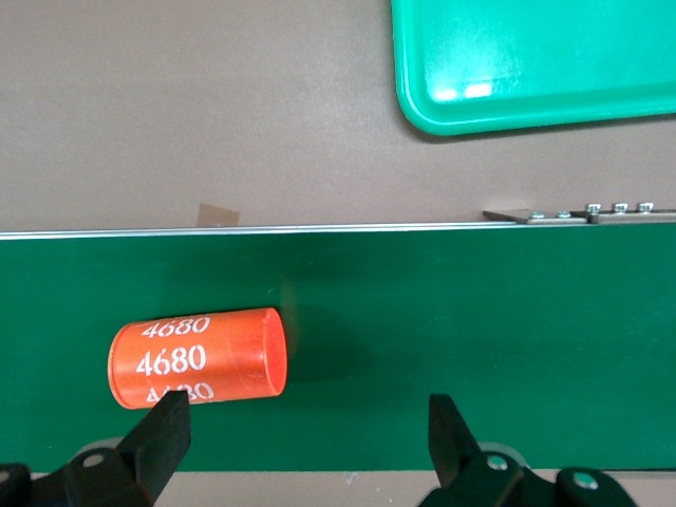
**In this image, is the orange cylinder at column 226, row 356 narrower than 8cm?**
Yep.

